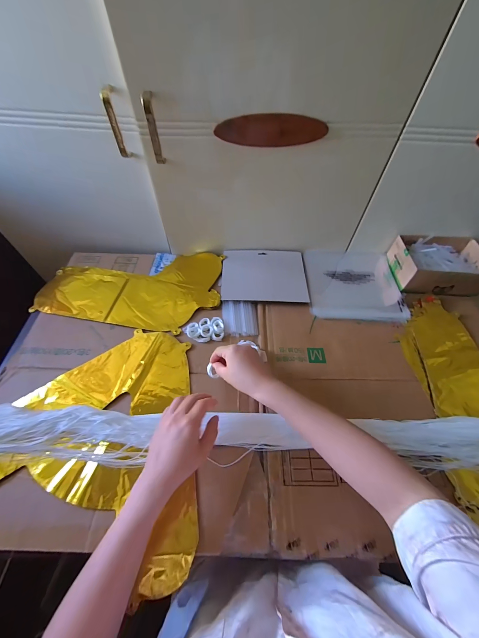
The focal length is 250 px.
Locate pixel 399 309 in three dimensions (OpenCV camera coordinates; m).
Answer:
(0.359, -0.022, 0.573)

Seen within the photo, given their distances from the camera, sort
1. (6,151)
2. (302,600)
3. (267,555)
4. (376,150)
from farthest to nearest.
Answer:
(6,151), (376,150), (267,555), (302,600)

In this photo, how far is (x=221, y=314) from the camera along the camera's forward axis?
1.788 ft

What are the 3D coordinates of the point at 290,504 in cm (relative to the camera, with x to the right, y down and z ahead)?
(7.6, 27.3, 37.4)

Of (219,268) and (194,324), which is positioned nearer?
(194,324)

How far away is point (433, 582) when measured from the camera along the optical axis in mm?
228

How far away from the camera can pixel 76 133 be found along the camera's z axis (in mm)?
725

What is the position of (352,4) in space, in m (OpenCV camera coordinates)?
(0.207, -0.578, 0.467)

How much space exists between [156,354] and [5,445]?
259mm

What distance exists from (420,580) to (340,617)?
82 millimetres

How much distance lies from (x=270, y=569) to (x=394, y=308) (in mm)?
535

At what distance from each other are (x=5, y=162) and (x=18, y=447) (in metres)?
0.711

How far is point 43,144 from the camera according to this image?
695 millimetres

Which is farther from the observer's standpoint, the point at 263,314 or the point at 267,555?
the point at 263,314

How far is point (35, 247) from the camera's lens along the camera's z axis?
787 millimetres

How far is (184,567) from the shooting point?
1.086ft

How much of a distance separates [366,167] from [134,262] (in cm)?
56.7

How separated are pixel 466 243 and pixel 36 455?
99.9 centimetres

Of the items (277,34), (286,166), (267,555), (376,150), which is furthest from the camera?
(277,34)

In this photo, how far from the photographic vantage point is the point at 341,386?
0.463 m

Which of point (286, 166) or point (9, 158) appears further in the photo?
point (9, 158)

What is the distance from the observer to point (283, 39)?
0.819 m

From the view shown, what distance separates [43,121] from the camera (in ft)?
2.271
